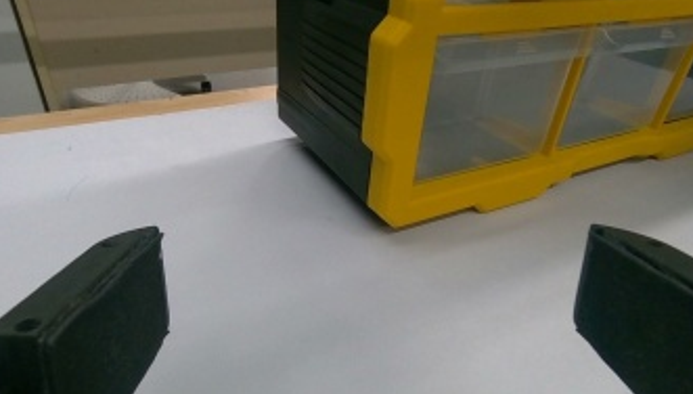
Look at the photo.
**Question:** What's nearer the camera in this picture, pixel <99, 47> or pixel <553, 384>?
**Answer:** Pixel <553, 384>.

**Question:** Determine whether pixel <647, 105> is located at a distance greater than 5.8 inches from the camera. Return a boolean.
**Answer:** True

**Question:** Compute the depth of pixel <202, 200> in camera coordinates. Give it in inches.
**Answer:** Around 11.0 inches.

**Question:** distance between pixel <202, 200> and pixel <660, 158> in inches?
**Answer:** Around 13.9 inches.

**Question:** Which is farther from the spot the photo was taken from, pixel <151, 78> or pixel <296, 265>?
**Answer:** Pixel <151, 78>.

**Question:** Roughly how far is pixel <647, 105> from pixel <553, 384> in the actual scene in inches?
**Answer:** Around 10.3 inches.

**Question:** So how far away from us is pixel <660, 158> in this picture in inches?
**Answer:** Around 14.7 inches.

